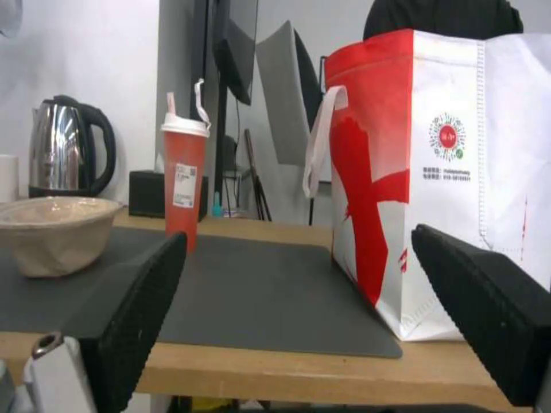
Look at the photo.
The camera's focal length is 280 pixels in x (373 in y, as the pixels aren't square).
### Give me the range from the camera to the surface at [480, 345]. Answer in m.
0.088

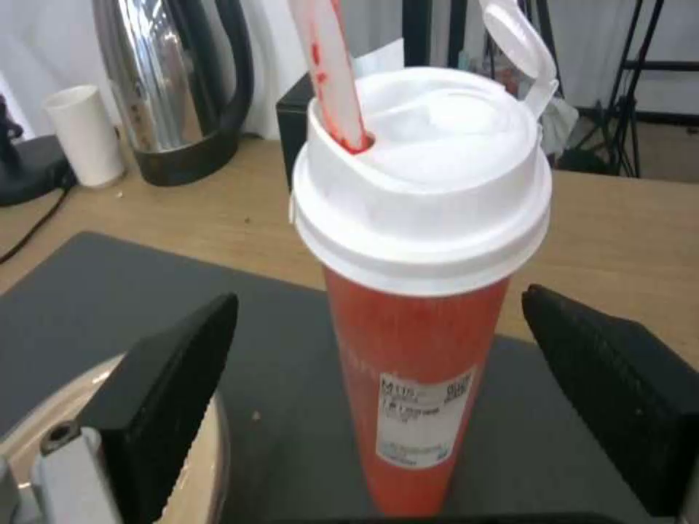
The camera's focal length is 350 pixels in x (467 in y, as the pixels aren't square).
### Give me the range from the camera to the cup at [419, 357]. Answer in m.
0.129

